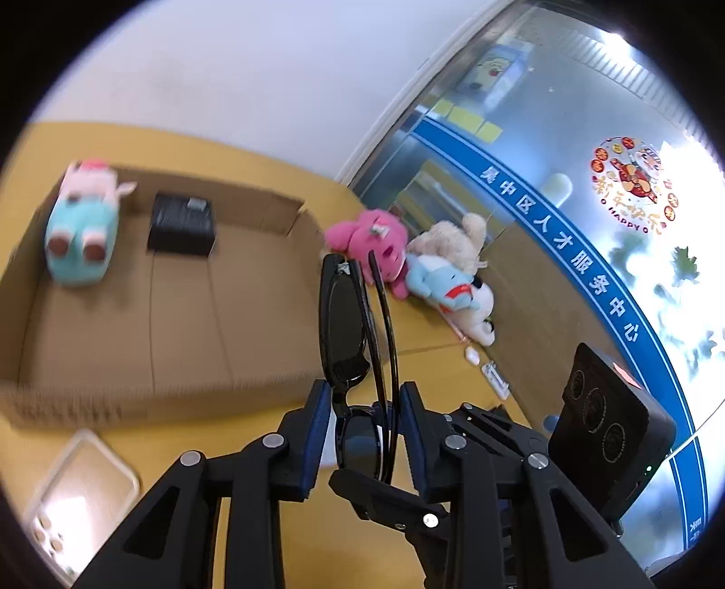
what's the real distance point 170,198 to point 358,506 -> Looks like 43.4 cm.
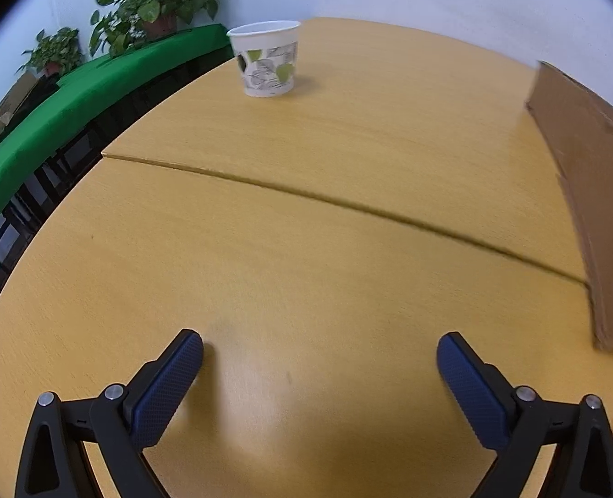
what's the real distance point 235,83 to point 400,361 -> Looks like 31.3 cm.
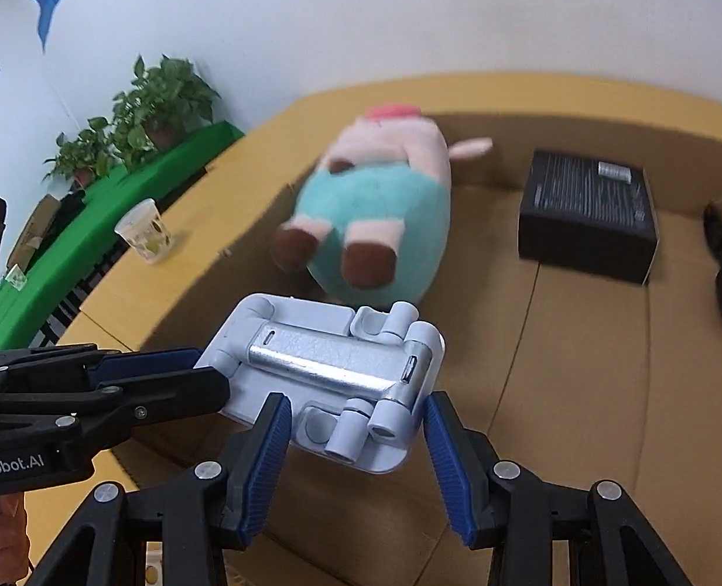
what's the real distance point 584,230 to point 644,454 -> Looks like 14.0 cm.
